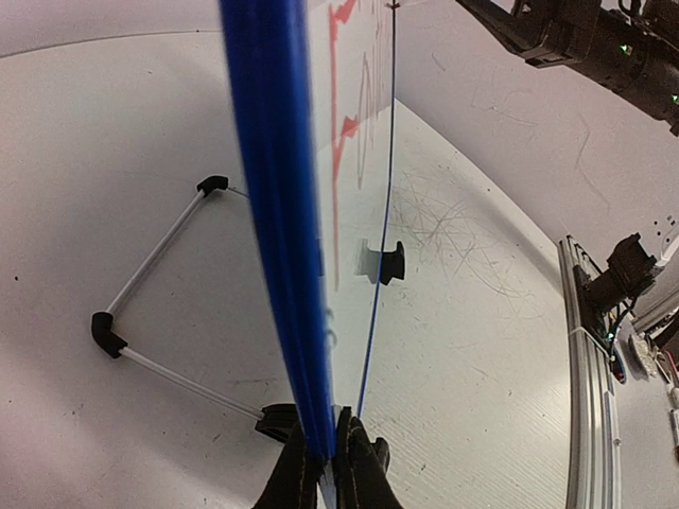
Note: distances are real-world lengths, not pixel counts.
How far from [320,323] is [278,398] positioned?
0.163m

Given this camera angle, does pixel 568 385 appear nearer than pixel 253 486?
No

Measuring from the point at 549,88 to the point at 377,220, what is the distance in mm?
505

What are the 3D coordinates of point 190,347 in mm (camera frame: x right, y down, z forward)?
(-77, 55, 184)

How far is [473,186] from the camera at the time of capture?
57.8 cm

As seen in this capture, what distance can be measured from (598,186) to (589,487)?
0.576 metres

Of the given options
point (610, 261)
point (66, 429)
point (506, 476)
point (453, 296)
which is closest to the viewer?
point (66, 429)

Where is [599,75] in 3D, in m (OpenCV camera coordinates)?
(0.196, -0.125, 0.191)

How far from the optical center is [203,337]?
7.54 inches

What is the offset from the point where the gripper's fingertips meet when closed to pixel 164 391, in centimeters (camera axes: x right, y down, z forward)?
(-8.5, 2.1, 6.7)

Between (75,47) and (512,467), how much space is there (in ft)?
1.983

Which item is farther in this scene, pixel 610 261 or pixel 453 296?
pixel 610 261

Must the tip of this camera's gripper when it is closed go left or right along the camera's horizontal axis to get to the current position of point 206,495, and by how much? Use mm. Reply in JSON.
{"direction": "left", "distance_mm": 59}

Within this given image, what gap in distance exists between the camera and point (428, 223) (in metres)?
0.405

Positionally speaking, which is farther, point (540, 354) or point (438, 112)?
point (438, 112)

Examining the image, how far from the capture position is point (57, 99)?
242 millimetres

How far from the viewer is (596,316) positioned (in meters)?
0.484

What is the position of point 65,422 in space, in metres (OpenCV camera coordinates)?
(-0.124, 0.082, 0.123)

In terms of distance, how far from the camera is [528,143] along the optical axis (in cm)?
61.9

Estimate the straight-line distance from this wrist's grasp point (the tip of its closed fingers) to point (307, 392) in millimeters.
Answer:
46

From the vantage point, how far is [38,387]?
125 mm

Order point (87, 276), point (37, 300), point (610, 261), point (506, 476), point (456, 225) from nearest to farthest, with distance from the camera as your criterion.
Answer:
point (37, 300) < point (87, 276) < point (506, 476) < point (456, 225) < point (610, 261)

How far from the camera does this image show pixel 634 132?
50.1cm

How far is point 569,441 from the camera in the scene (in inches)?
11.26

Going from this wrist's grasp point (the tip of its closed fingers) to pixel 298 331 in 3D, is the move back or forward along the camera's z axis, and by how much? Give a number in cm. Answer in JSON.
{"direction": "back", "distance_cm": 4.7}

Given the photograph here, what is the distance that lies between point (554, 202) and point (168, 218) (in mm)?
709

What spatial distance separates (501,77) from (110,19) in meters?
0.662
